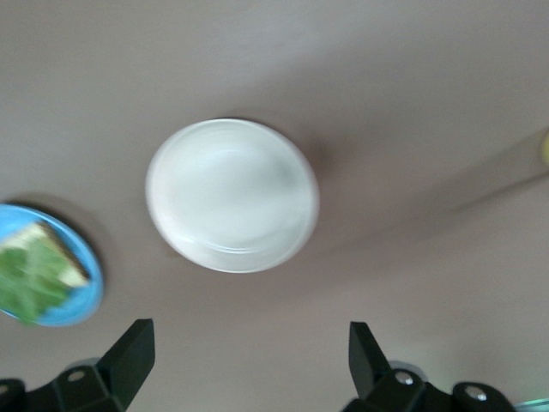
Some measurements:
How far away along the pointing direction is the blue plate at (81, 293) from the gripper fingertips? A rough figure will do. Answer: 0.31 meters
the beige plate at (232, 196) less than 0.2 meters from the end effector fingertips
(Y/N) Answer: N
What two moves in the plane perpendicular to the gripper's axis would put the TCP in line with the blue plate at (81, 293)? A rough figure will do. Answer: 0.27 meters to the left / 0.10 meters down
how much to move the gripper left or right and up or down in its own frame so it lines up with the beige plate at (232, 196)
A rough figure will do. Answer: 0.04 meters to the left / 0.04 meters up
